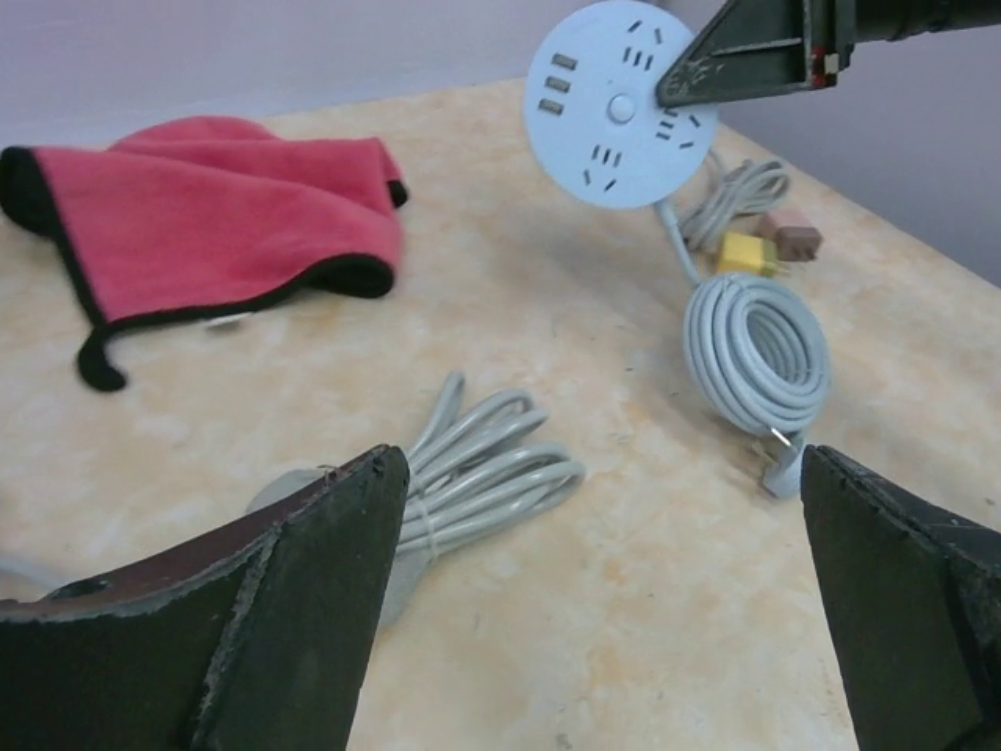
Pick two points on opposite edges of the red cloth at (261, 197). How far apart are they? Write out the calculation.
Real size ≈ 21.3 cm
Edge pixels: (66, 267), (389, 153)
Apparent size = sqrt((389 - 66)^2 + (267 - 153)^2) = 343 px
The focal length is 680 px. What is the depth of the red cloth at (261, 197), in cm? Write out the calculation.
Depth = focal length * real size / apparent size = 680 * 21.3 / 343 = 42.2 cm
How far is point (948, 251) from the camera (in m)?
0.741
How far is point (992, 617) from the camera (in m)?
0.077
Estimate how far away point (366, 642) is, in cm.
12.5
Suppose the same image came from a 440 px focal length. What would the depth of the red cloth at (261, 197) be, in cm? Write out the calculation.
Depth = focal length * real size / apparent size = 440 * 21.3 / 343 = 27.3 cm
